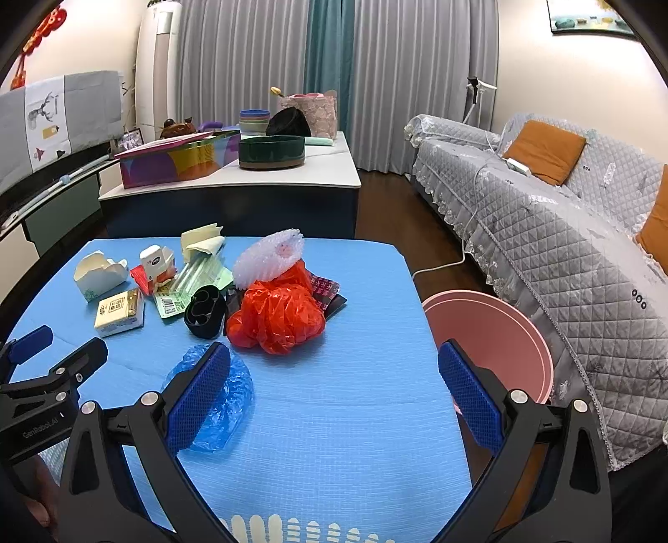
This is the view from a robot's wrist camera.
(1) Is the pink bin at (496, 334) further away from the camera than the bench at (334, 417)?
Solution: yes
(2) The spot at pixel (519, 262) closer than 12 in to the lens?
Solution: no
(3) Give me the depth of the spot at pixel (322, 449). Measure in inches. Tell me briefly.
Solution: From where the picture was taken, the spot at pixel (322, 449) is about 7 in away.
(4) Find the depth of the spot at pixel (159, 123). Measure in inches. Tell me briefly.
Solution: From the lens, the spot at pixel (159, 123) is about 55 in away.
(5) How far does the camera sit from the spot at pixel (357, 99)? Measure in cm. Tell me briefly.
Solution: Looking through the camera, the spot at pixel (357, 99) is about 178 cm away.
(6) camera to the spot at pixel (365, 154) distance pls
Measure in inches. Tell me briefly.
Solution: Along the camera's viewing axis, the spot at pixel (365, 154) is 82 in out.
